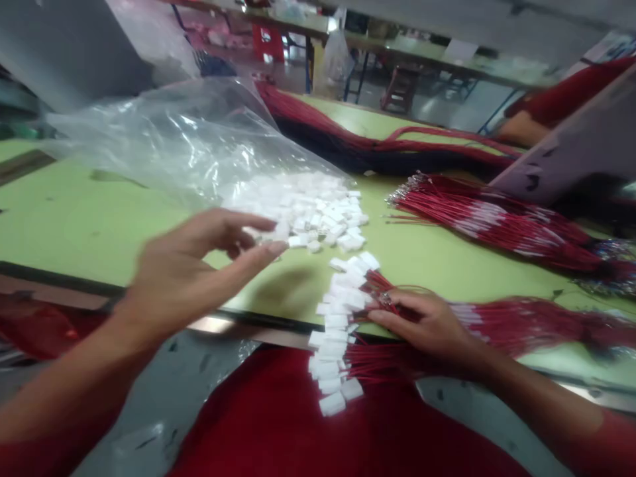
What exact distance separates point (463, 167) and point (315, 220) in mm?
518

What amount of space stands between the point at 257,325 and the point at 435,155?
0.68 meters

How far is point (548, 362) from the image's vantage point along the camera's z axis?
26.8cm

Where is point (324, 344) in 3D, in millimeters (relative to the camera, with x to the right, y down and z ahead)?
(8, 155, 234)

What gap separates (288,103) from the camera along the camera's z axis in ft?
2.29

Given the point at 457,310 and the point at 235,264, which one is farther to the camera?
the point at 457,310

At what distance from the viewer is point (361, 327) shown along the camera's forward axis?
0.29 meters

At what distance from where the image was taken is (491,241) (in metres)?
0.36

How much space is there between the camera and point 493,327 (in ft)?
0.88

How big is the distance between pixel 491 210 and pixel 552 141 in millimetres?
178

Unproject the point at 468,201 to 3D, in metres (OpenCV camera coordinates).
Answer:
(0.330, -0.106, 0.416)

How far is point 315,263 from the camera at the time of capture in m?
0.36

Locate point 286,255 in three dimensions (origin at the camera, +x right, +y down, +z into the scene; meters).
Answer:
(-0.051, 0.040, 0.377)

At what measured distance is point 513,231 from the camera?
340 mm

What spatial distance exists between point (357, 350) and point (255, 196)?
0.35m

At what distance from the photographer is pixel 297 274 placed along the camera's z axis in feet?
1.14

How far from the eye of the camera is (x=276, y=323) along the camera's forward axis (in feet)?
1.02

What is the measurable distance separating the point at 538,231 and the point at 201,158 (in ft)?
1.96

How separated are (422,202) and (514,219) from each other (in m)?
0.18
